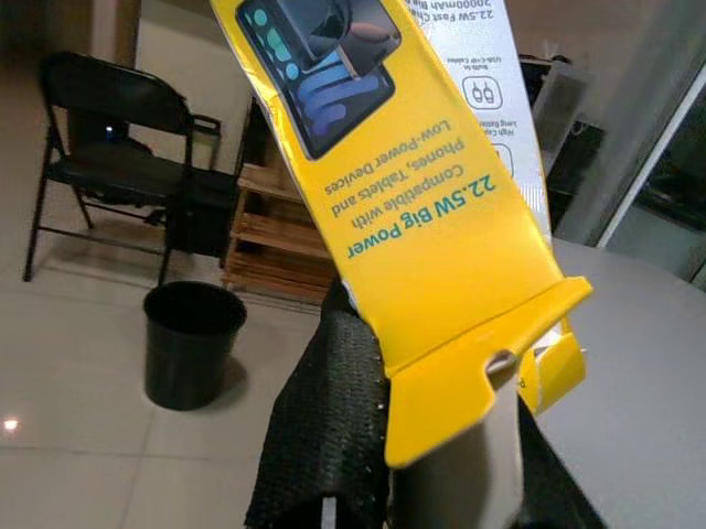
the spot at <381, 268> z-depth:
0.08 meters.
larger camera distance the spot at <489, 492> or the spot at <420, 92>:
The spot at <420, 92>.
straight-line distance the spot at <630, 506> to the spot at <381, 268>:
0.32 meters.
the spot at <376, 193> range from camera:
0.08 meters.
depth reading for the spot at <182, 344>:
0.92 meters.
